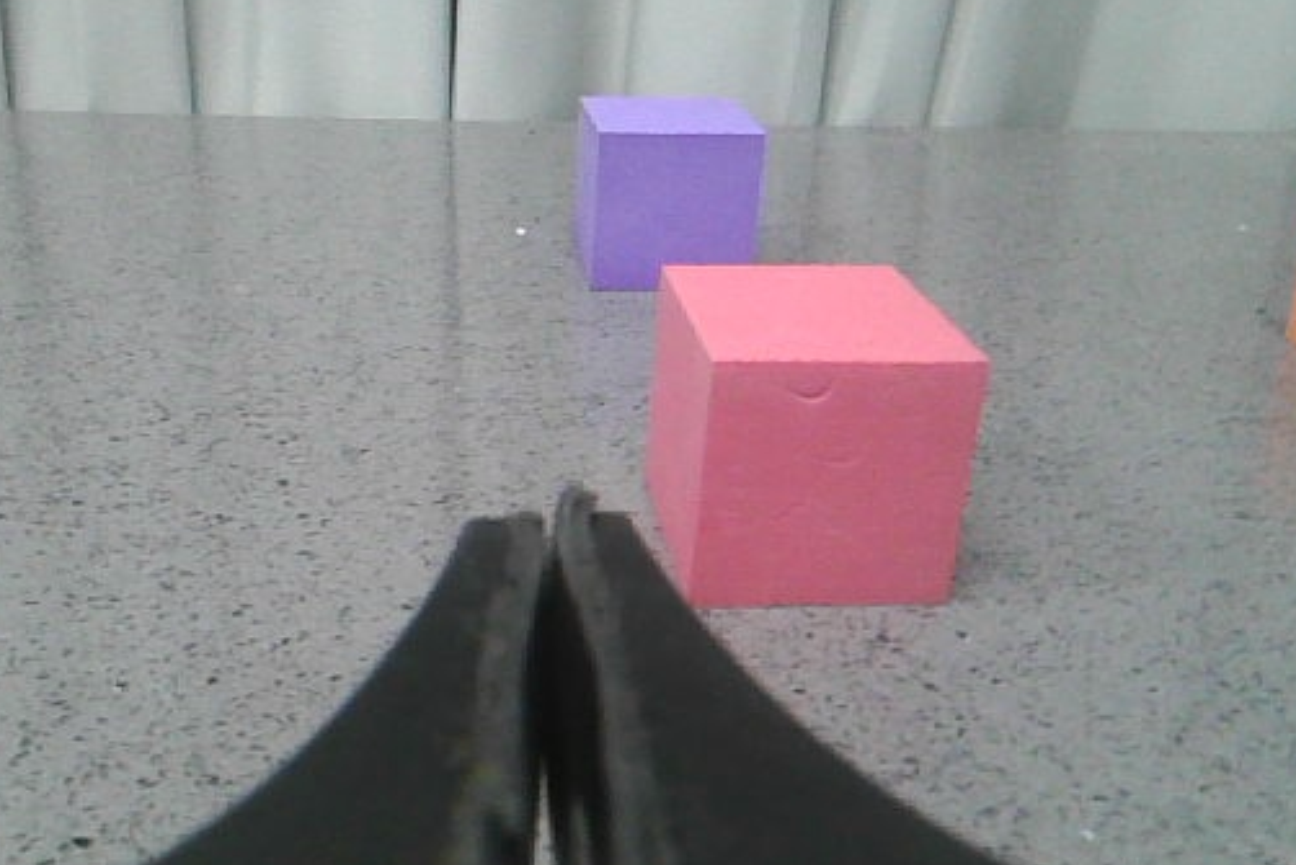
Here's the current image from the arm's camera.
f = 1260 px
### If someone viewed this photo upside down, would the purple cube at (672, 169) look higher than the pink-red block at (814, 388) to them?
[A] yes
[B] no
B

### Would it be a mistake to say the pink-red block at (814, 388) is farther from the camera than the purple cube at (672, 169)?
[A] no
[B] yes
B

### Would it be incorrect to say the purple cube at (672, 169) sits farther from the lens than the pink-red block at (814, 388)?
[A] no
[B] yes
A

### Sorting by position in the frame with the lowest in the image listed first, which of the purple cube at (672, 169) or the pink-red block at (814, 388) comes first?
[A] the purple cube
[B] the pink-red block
B

